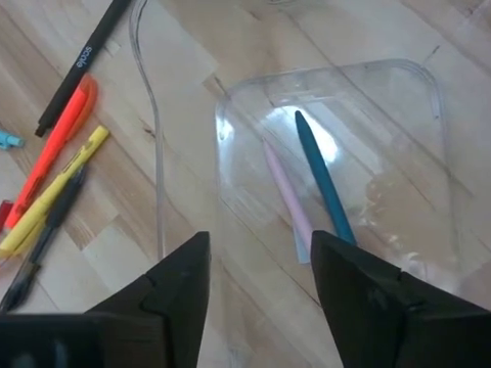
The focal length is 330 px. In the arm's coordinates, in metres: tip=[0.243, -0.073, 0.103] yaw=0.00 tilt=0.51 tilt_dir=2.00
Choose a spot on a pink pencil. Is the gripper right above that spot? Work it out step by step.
Pink pencil: pixel (287, 195)
Where the gripper would land: (284, 230)
Offset right in the image: about 0.003 m
Offset up in the image: about 0.023 m
Image right, in the arm's axes = (cos(yaw), sin(yaw)) = (cos(0.00), sin(0.00)) = (1.000, 0.000)
Image up, in the arm's axes = (-sin(yaw), cos(yaw)) = (0.000, 1.000)
Move = offset right * image right + offset up * image up = 0.003 * (1.000, 0.000) + 0.023 * (0.000, 1.000) = (0.003, 0.023) m
Goal = tip + move = (0.243, -0.073) + (0.003, 0.023) = (0.246, -0.050) m
Distance to move = sqrt(0.003^2 + 0.023^2) = 0.023 m
Lined up (within 0.02 m)? 0.023 >= 0.02, so no
